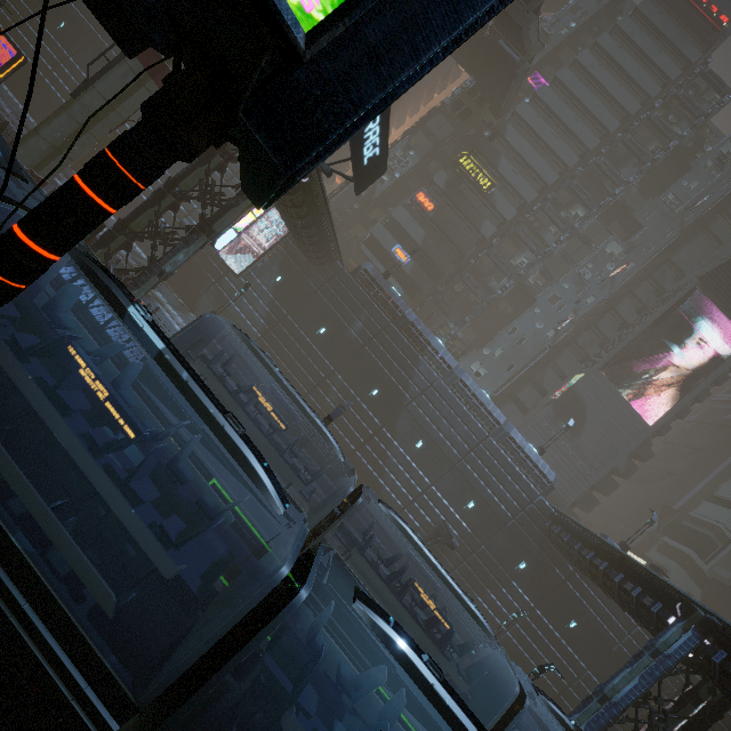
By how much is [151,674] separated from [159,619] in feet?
2.77

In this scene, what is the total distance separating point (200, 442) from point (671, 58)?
200 feet

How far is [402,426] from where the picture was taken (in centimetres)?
2941

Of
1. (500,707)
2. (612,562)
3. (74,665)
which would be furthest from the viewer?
(612,562)

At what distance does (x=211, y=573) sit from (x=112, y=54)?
44.1m

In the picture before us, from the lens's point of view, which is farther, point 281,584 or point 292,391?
point 292,391

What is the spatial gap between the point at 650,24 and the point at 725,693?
60.1 meters

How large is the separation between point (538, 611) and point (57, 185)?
46.4 metres

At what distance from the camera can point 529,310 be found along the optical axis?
1656 inches

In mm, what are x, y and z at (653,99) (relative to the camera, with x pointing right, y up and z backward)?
(33831, 31151, -42875)

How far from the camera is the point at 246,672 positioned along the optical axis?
7648mm

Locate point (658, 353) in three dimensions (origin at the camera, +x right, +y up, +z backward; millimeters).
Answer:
(46766, 1914, -58344)

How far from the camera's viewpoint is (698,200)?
4228cm

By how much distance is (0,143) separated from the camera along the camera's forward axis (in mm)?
7133

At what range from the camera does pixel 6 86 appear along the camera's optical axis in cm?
3209

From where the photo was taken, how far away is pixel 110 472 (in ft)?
20.2

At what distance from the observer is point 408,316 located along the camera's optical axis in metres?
30.6

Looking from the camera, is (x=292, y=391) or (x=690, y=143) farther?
(x=690, y=143)

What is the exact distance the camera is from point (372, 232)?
4003cm

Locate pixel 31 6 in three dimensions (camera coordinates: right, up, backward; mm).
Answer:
(-29678, 31911, -32469)

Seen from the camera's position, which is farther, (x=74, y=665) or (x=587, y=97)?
(x=587, y=97)

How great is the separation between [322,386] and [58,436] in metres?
23.9

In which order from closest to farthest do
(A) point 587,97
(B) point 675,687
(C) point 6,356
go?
1. (C) point 6,356
2. (B) point 675,687
3. (A) point 587,97
